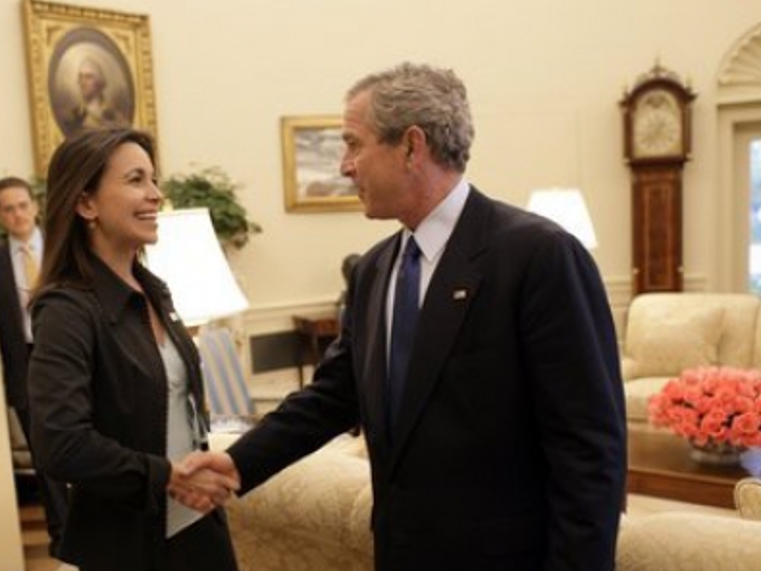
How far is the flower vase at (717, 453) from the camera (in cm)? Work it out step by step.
Endpoints: (689, 454), (742, 455)
Real size ≈ 21.9 cm
Size in the image = sqrt((742 - 689)^2 + (455 - 454)^2) = 53 px
Focal length ≈ 810 px
Depth = focal length * real size / size in the image = 810 * 21.9 / 53 = 334.7 cm
